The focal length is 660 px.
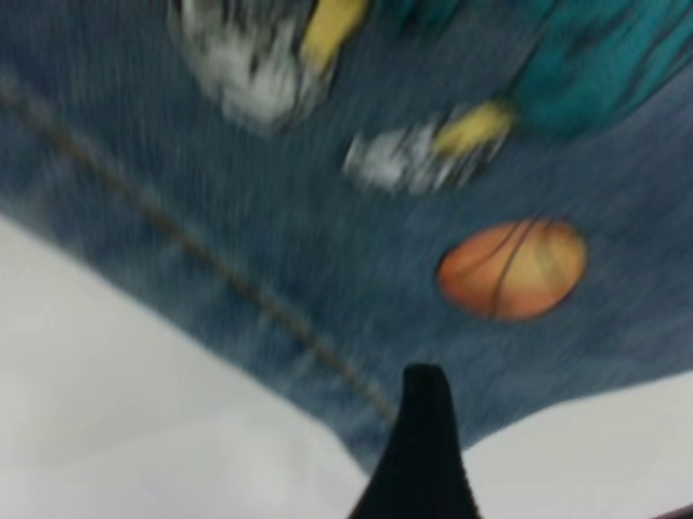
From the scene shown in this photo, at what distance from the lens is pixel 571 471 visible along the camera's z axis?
21.4 cm

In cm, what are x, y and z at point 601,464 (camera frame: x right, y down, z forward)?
(7.9, 6.3, 21.4)

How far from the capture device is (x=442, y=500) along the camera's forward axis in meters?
0.08

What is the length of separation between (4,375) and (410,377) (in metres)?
0.10

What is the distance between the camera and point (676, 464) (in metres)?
0.23

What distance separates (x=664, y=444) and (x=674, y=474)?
23 mm

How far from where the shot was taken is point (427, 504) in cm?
8.2

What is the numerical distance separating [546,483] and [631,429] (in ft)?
0.11

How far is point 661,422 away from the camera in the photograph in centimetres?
20.5

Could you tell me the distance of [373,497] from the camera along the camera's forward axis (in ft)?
0.27

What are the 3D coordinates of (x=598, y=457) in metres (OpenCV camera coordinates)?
(0.077, 0.060, 0.211)

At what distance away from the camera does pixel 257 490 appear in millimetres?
223

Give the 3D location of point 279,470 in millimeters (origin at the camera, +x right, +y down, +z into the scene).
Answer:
(-24, 67, 220)

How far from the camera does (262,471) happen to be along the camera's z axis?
218 millimetres

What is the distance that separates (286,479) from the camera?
0.22 m
